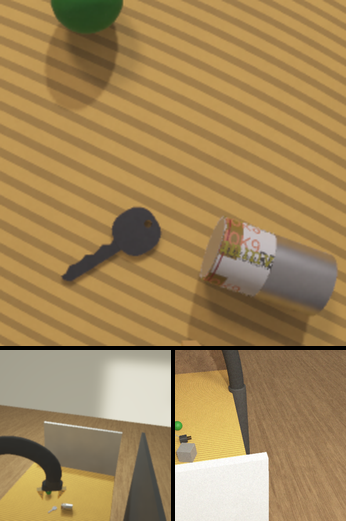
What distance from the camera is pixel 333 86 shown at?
0.25 meters

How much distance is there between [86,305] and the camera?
221mm

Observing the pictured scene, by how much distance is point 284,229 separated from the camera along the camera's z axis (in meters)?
0.23

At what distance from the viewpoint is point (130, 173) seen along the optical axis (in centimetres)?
23.1

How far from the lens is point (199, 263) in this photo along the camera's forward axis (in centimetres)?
22.9
